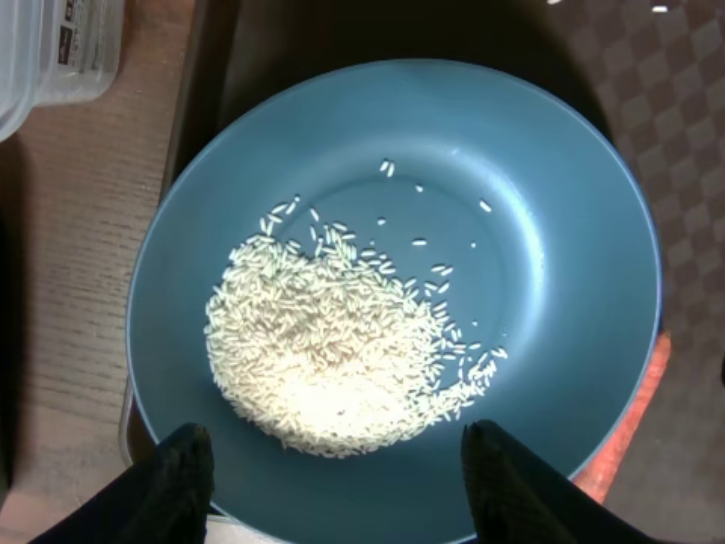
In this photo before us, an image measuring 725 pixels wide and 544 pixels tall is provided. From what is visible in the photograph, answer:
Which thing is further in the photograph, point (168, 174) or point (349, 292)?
point (349, 292)

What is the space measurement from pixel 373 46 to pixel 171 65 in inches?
3.11

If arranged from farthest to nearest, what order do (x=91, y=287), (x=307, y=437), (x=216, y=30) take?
1. (x=307, y=437)
2. (x=91, y=287)
3. (x=216, y=30)

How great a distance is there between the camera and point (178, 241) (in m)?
0.176

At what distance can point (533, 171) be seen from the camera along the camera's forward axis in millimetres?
199

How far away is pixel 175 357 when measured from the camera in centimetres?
19.9

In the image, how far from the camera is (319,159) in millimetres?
199

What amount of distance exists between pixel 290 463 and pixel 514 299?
0.132 meters

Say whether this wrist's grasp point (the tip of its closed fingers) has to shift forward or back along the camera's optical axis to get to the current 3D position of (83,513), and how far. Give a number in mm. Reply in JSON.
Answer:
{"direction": "back", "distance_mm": 36}

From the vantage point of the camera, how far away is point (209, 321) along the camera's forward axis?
0.211 m

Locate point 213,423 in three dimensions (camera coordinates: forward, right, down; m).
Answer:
(0.216, -0.067, 0.068)

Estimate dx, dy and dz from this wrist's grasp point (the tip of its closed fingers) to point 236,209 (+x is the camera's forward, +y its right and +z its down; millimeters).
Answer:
(99, -45, -59)

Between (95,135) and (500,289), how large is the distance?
187 mm

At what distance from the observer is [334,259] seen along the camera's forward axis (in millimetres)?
216

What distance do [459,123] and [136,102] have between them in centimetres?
12.5

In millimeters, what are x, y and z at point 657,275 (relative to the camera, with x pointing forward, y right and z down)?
(190, 112, 1)

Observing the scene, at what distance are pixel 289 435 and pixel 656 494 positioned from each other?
0.735ft

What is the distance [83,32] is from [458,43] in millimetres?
136

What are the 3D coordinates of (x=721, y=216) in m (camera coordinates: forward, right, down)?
(0.243, 0.173, -0.027)

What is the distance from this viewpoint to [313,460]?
240mm

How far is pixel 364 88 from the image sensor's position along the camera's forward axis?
16.1 cm

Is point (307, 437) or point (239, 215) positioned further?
point (307, 437)

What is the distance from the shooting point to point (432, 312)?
232mm

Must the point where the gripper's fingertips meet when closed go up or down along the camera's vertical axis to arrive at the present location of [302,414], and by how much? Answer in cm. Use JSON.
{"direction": "down", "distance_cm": 3.4}

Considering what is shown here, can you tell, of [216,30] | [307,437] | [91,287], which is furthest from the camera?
[307,437]

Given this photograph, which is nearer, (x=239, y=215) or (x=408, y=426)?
(x=239, y=215)

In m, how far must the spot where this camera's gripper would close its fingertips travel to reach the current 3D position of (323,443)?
0.156
